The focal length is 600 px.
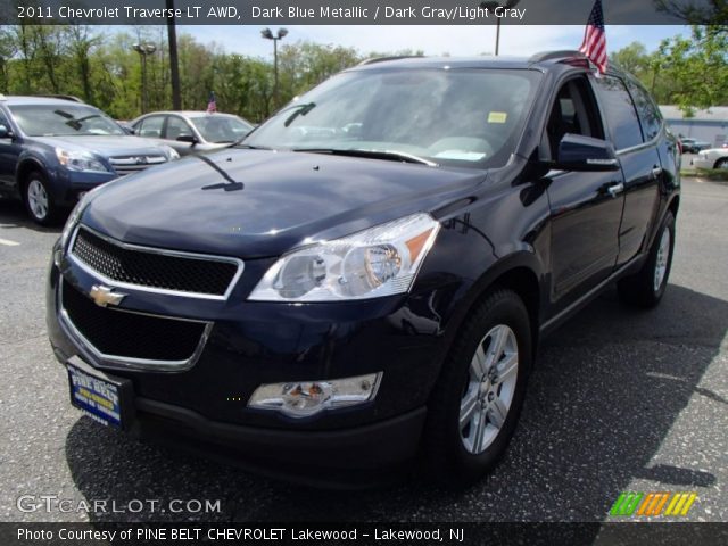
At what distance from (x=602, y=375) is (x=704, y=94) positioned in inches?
809

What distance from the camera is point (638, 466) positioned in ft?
8.56

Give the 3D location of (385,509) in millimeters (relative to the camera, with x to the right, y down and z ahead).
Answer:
(80, 892, 2258)

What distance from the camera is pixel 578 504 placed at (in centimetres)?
233

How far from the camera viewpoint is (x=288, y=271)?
186cm

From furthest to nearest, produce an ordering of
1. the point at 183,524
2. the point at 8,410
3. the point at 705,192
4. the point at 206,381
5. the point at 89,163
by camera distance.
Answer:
1. the point at 705,192
2. the point at 89,163
3. the point at 8,410
4. the point at 183,524
5. the point at 206,381

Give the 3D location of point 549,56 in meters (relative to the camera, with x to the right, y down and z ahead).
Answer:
(1.02, -1.19, 3.28)

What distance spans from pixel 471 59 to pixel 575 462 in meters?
2.19

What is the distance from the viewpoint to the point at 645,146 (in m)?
4.17

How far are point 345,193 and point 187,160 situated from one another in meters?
1.14

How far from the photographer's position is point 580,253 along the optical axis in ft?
10.3

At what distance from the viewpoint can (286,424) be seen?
5.90 feet

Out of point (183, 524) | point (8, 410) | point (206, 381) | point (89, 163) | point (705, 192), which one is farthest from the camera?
point (705, 192)

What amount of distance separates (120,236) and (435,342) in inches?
45.0

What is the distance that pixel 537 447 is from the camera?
8.96 ft

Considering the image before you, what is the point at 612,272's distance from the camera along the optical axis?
12.3ft

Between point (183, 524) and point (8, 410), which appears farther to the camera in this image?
point (8, 410)

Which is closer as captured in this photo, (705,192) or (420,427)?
(420,427)

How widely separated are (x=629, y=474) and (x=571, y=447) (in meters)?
0.27

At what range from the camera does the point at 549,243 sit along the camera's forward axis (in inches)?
107

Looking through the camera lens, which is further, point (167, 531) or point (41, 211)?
point (41, 211)

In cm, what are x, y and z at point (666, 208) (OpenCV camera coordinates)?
(233, -49, 460)

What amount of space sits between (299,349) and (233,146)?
1989 mm
